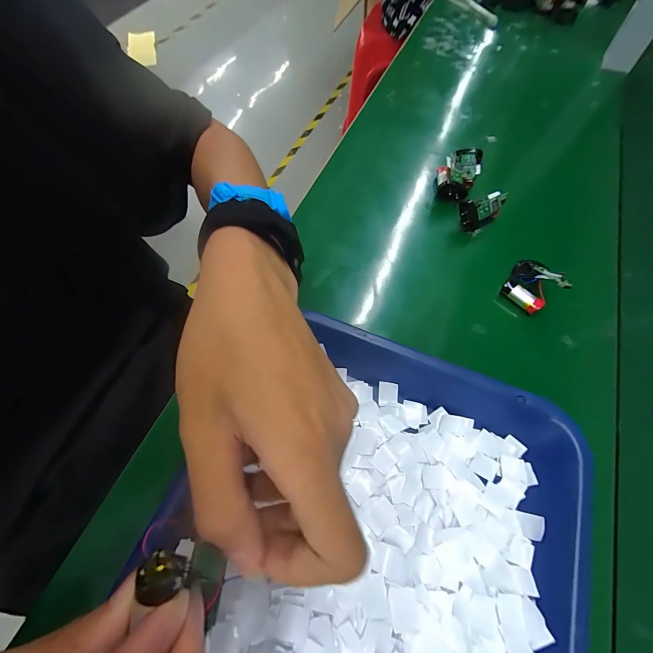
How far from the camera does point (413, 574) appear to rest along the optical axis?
19.7 centimetres

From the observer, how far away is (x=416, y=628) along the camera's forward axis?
0.178m

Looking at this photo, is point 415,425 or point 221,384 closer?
point 221,384

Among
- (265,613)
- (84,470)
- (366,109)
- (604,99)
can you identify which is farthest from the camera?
(604,99)

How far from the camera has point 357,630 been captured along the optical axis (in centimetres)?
17.8

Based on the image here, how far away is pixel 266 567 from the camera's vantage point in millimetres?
121

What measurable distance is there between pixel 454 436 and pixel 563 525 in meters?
0.081

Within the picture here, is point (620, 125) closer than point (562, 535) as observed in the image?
No

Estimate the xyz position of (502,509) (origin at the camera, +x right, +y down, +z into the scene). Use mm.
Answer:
(122, 127, 221)

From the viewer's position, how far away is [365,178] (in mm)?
391

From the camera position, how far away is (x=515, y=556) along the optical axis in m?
0.207

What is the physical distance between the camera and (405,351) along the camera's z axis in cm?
24.8

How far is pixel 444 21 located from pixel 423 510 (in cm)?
76.9

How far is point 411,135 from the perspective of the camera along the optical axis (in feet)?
1.378

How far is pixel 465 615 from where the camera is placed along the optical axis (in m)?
0.185

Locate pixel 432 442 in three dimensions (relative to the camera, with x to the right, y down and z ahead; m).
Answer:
(0.081, 0.089, 0.244)

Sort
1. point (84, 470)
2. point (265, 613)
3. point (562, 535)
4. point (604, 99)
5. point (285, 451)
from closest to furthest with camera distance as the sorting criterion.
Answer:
1. point (285, 451)
2. point (265, 613)
3. point (562, 535)
4. point (84, 470)
5. point (604, 99)

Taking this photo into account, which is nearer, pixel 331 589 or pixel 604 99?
pixel 331 589

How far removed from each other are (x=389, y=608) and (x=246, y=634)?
0.081 meters

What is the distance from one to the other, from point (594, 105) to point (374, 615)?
2.421 ft

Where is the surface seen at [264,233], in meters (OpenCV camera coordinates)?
(-0.035, -0.052, 0.179)

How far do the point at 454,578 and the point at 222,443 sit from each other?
7.21 inches

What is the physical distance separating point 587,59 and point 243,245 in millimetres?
730
